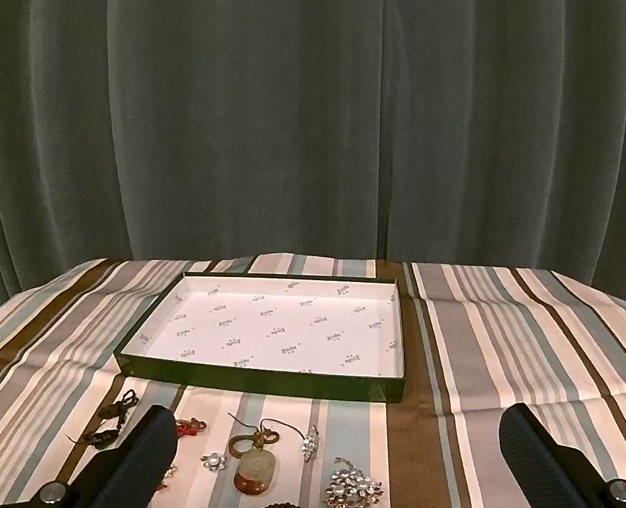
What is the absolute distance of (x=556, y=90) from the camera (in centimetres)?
73.9

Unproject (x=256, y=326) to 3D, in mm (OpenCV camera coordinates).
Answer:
(-76, 95, 506)

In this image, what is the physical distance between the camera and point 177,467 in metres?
0.301

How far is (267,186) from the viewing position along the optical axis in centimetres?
89.3

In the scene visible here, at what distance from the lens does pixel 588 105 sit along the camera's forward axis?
75.0cm

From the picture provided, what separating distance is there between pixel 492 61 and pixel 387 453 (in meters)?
0.851

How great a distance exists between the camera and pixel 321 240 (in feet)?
3.069

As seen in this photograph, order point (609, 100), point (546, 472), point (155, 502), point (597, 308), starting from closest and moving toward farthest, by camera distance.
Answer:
1. point (546, 472)
2. point (155, 502)
3. point (597, 308)
4. point (609, 100)

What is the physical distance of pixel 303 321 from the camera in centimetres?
51.6

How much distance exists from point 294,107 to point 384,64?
214 mm

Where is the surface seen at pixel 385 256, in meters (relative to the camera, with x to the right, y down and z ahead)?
(0.177, 0.005, 0.952)

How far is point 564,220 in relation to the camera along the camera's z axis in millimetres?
889

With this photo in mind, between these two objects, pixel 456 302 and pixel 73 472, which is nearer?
pixel 73 472

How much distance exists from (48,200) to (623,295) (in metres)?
1.725

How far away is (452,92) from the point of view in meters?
0.778

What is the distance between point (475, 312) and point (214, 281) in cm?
38.9

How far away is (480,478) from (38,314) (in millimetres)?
693

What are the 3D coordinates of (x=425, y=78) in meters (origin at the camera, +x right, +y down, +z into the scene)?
(0.236, -0.389, 0.769)

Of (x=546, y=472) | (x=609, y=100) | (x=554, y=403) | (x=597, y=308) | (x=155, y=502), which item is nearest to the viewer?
(x=546, y=472)

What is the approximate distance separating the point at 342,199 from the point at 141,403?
2.098 feet

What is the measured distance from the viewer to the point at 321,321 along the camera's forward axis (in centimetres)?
51.4

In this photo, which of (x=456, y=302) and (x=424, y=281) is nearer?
(x=456, y=302)

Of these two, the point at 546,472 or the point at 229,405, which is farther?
the point at 229,405
